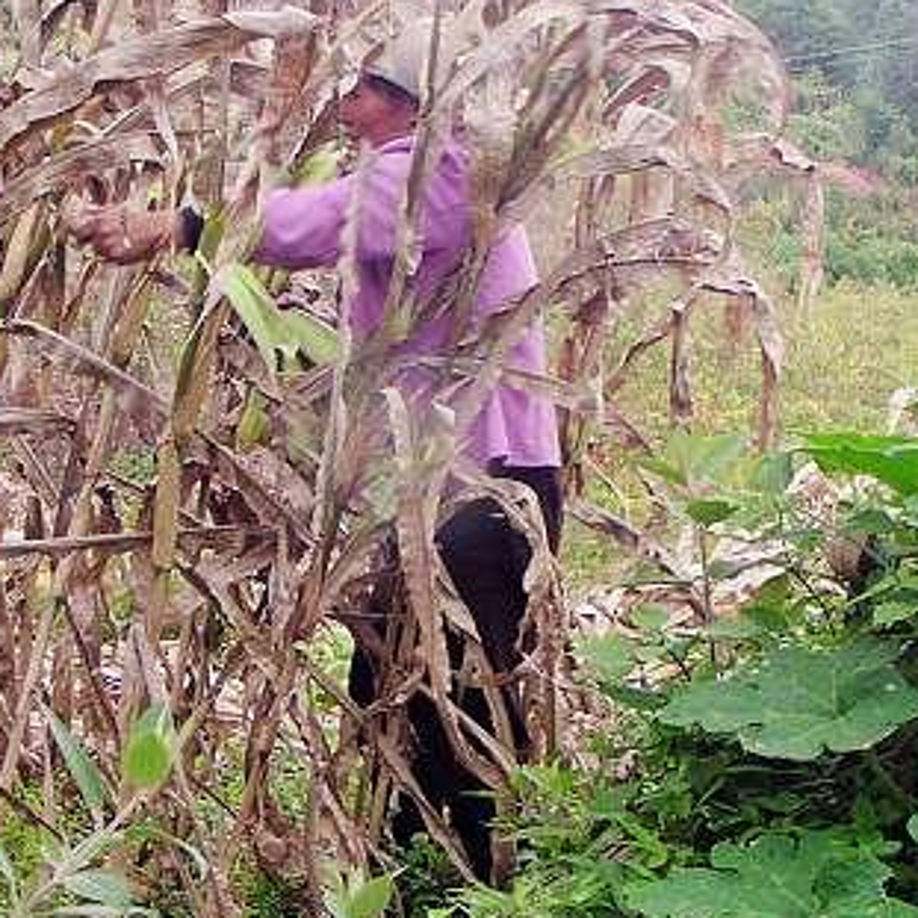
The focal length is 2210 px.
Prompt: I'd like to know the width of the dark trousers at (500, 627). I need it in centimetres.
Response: 32cm

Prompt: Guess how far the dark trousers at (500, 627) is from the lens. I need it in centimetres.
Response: 442cm

